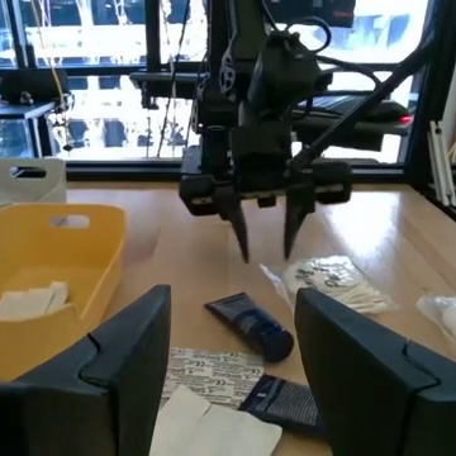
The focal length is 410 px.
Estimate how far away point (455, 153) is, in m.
3.301
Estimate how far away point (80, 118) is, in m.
3.283
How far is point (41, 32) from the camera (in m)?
3.117
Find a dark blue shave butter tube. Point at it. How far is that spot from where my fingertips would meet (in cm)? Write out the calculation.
Where the fingertips would meet: pixel (233, 303), depth ≈ 11.0 cm
Dark blue shave butter tube: pixel (234, 309), depth ≈ 37.9 cm
Forward = object depth - fingertip depth = 37.9 - 11.0 = 26.9 cm
Right of the fingertips ≈ 2.7 cm
Down from the fingertips ≈ 5.3 cm
Straight-line distance = sqrt(forward^2 + right^2 + down^2) = sqrt(26.9^2 + 2.7^2 + 5.3^2) = 27.5 cm
